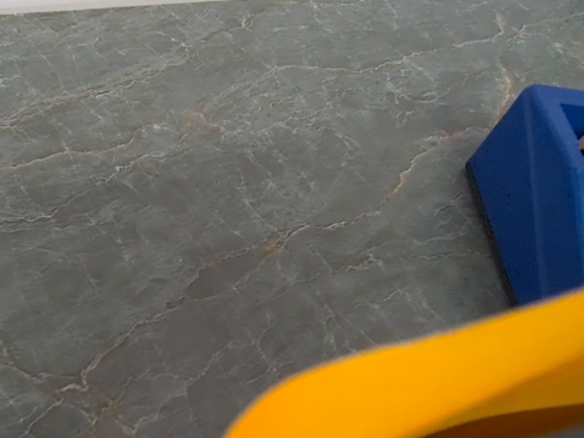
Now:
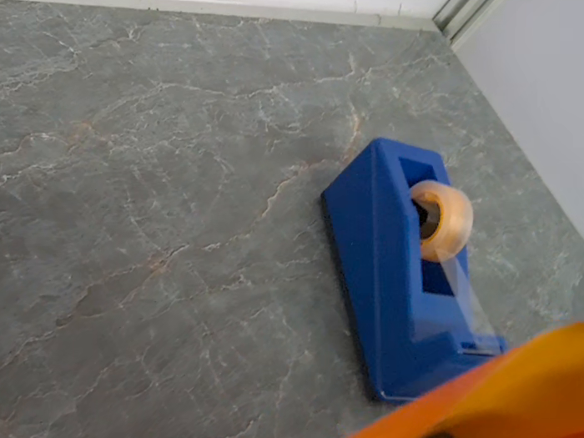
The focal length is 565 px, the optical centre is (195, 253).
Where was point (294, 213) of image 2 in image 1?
[433, 186]
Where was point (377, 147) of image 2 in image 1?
[531, 95]
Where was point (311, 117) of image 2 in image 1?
[451, 83]
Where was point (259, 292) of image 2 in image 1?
[393, 272]
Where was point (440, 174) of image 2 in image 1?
out of view
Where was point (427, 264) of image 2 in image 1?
out of view
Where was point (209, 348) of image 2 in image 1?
[335, 332]
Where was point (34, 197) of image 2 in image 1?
[146, 184]
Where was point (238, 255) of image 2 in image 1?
[366, 234]
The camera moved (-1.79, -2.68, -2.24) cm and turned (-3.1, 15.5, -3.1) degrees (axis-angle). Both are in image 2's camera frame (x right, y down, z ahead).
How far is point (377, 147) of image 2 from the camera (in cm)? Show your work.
In image 1: (531, 95)
Lens distortion: small, but non-square pixels can throw off triangulation
Depth by eye ≈ 37.0 cm
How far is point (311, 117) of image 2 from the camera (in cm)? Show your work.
In image 1: (451, 83)
Lens distortion: small, but non-square pixels can throw off triangulation
Depth by eye ≈ 46.8 cm
